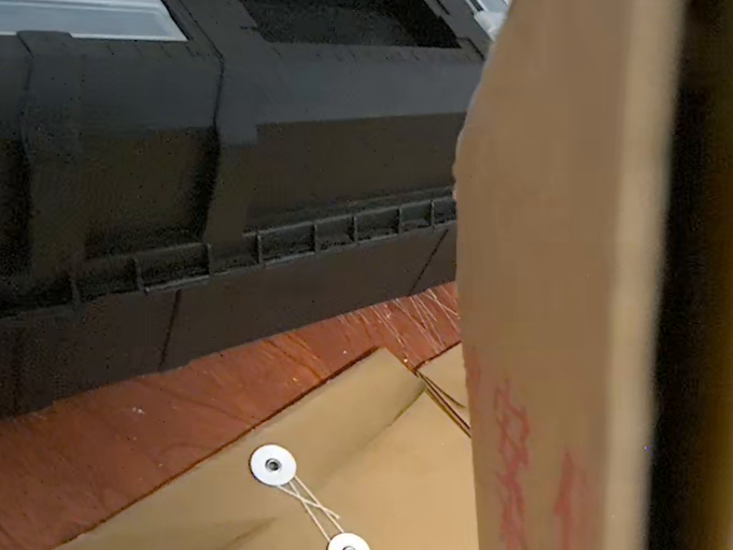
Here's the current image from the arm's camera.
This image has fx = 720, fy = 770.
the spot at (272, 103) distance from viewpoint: 35.4 cm
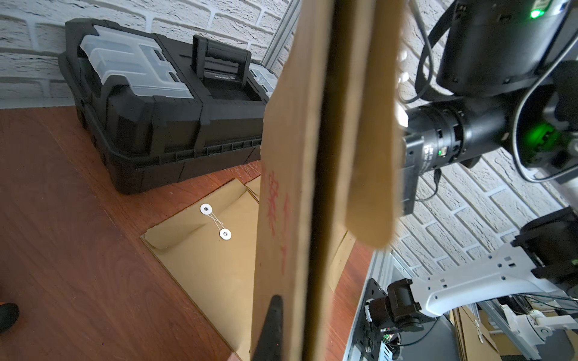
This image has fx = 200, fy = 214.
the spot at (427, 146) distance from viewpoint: 16.9 cm
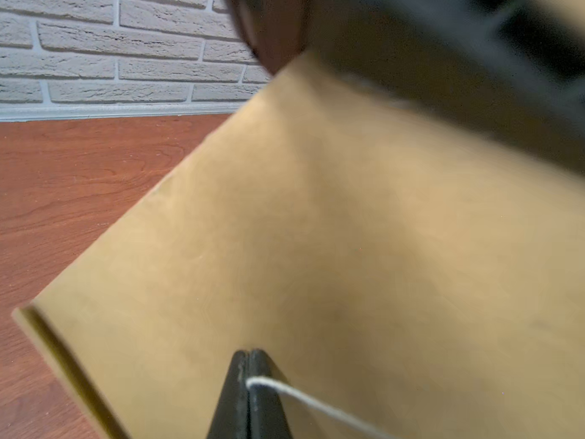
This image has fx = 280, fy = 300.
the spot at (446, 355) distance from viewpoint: 9.2 cm
